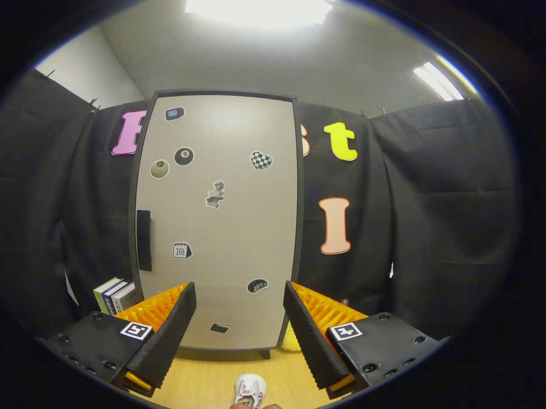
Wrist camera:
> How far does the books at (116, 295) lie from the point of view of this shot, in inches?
Its depth is about 14.1 inches.
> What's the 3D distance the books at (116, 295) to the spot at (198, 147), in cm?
The distance is about 57.1 centimeters.
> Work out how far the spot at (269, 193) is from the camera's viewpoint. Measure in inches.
Estimated at 15.2 inches.
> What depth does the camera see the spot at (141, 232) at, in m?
About 0.303 meters.
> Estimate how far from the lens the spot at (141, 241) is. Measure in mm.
The spot at (141, 241) sits about 301 millimeters away.
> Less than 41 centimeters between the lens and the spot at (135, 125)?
No
